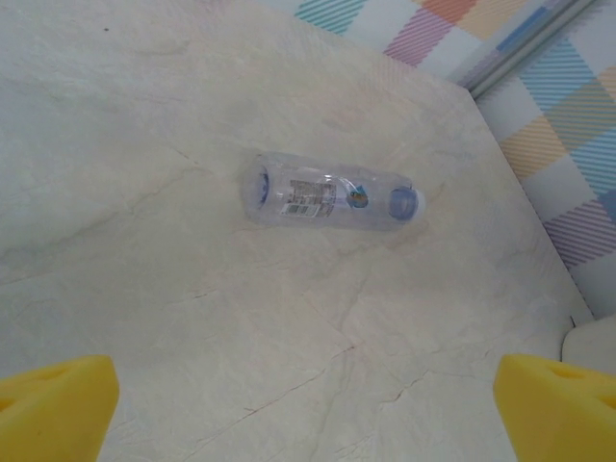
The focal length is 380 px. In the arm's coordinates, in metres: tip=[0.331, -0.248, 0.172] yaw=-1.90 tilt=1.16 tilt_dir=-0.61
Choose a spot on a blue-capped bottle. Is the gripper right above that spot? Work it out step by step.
Blue-capped bottle: pixel (290, 190)
Going straight down, the gripper lands at: (149, 442)
Offset right in the image ≈ 0.049 m
Offset up in the image ≈ 0.156 m
Image right, in the arm's axes = (cos(yaw), sin(yaw)) = (cos(-1.90), sin(-1.90)) = (-0.323, -0.946)
Image up, in the arm's axes = (-sin(yaw), cos(yaw)) = (0.946, -0.323)
Move = offset right * image right + offset up * image up = 0.049 * (-0.323, -0.946) + 0.156 * (0.946, -0.323) = (0.132, -0.097) m
Goal = tip + move = (0.331, -0.248) + (0.132, -0.097) = (0.463, -0.345) m
Distance to move = sqrt(0.132^2 + (-0.097)^2) = 0.164 m
Lined up (within 0.02 m)? 0.164 >= 0.02, so no
